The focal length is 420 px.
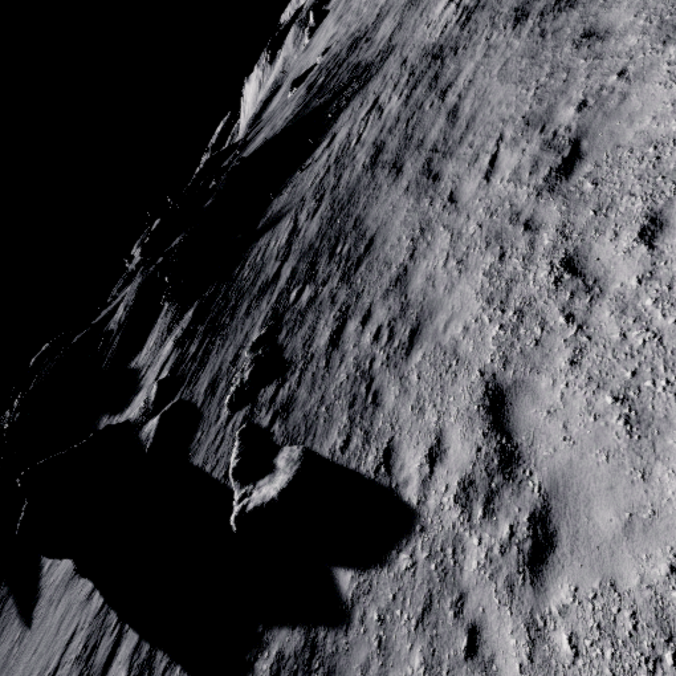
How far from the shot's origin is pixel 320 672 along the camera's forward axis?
623cm

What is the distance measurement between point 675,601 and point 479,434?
2.64m

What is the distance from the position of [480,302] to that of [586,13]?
7046mm

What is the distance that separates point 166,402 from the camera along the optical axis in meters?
18.7

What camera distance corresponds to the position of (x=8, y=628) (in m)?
19.9

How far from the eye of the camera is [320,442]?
8.83m

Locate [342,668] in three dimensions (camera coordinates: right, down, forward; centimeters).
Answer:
(8, 435, 596)

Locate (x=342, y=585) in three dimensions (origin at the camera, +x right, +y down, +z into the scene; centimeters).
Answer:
(9, 367, 664)

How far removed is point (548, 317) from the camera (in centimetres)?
572

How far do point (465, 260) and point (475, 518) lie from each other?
4491 millimetres

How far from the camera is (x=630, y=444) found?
4228 millimetres

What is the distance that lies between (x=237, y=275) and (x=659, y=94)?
17608 millimetres

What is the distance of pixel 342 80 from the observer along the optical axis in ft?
87.0

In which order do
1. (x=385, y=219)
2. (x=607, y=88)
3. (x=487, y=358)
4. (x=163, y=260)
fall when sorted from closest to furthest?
(x=487, y=358) < (x=607, y=88) < (x=385, y=219) < (x=163, y=260)

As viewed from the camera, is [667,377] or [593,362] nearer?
[667,377]

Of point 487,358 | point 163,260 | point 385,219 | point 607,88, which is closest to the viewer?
point 487,358

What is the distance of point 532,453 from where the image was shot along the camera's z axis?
16.7 feet

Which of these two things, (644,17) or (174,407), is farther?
(174,407)

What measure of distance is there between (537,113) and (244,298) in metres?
13.1

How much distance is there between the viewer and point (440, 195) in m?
9.67

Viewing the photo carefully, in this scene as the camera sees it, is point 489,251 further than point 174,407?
No

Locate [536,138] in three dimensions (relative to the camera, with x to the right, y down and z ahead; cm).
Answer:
(382, -385, 770)

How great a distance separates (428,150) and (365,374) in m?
6.73
